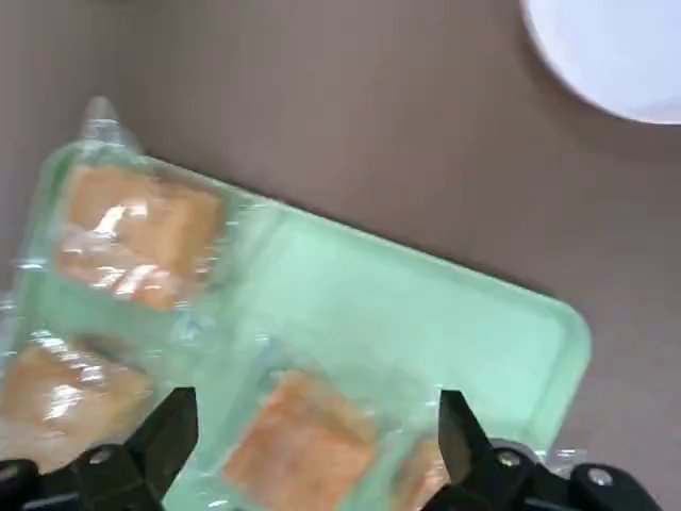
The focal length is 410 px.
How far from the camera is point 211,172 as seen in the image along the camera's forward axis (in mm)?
279

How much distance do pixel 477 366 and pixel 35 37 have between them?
371 millimetres

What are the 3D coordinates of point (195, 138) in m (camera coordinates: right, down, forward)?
(-0.099, -0.083, 0.277)

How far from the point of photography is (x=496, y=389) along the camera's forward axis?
284 mm

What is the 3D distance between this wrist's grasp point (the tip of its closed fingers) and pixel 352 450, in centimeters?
13.7

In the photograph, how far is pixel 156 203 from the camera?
0.847 ft

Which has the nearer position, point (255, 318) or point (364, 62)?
point (364, 62)

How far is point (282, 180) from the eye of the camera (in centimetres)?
27.6

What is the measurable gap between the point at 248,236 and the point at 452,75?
170 millimetres

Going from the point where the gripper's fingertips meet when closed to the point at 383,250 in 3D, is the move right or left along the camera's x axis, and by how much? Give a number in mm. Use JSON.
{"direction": "right", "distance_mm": 36}

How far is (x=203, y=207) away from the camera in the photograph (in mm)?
261

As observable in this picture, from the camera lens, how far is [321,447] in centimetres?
27.1

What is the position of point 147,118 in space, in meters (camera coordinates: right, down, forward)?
(-0.132, -0.097, 0.277)

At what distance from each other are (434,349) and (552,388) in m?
0.085

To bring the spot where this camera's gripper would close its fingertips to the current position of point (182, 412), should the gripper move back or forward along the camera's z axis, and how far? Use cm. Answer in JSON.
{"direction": "back", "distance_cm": 2.8}

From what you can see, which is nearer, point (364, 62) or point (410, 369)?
point (364, 62)

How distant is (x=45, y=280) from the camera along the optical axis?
0.291 metres

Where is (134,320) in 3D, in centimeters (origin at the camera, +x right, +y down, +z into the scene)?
(-14.8, 4.2, 29.3)

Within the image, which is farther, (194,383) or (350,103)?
(194,383)

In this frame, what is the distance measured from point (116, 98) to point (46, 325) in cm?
16.9

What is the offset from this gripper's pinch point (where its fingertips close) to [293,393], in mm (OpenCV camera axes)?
(-25, 40, 126)

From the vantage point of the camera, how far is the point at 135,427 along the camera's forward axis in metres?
0.290

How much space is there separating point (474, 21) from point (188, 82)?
0.620ft

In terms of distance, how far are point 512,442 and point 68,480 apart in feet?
0.910

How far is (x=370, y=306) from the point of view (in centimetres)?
28.2
